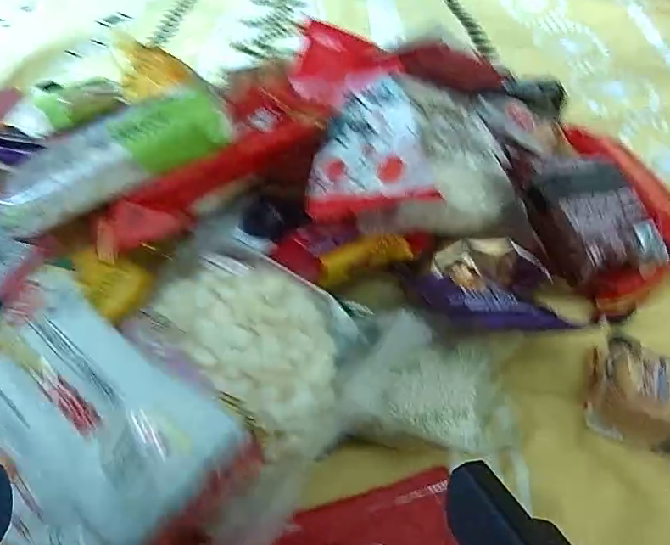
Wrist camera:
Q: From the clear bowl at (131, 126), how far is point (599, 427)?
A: I can't spot any clear bowl.
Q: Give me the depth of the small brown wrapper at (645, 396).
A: That's 18.4 cm.
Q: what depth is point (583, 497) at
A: It's roughly 16.9 cm from the lens.
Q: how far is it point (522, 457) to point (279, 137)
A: Estimated: 16.0 cm.
